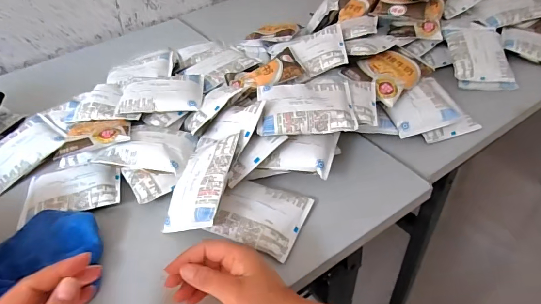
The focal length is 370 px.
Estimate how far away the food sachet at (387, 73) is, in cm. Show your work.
Edges: (341, 72), (433, 69)
Physical size ≈ 14.8 cm
Size in pixels = sqrt((433 - 341)^2 + (72 - 69)^2) = 92 px
Depth = focal length * physical size / size in pixels = 370 * 14.8 / 92 = 59.5 cm
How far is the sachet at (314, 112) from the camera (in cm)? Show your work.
Edges: (256, 127), (358, 123)
Physical size ≈ 14.0 cm
Size in pixels = sqrt((358 - 256)^2 + (127 - 123)^2) = 102 px
Depth = focal length * physical size / size in pixels = 370 * 14.0 / 102 = 50.8 cm
